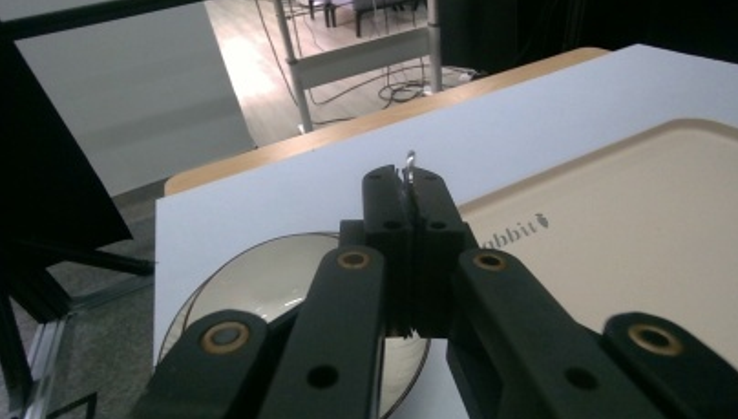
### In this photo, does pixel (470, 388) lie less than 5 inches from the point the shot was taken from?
Yes.

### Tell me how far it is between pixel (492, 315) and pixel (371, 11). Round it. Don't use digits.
One hundred sixty-one inches.

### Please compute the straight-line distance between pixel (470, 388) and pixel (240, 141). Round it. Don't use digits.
Seventy-four inches.

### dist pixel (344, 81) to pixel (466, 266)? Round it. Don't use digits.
One hundred ten inches.

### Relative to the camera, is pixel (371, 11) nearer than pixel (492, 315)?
No.

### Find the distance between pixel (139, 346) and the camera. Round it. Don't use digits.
Forty-seven inches.

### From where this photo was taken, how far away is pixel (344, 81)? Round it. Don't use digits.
One hundred seven inches.

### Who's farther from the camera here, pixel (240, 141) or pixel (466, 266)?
Pixel (240, 141).

